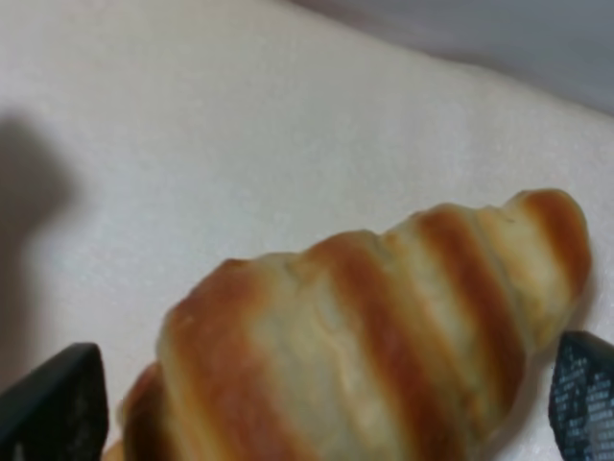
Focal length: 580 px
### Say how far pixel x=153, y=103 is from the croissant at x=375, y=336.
4.4 inches.

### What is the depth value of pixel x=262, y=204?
6.9 inches.

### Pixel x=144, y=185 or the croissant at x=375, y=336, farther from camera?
Pixel x=144, y=185.

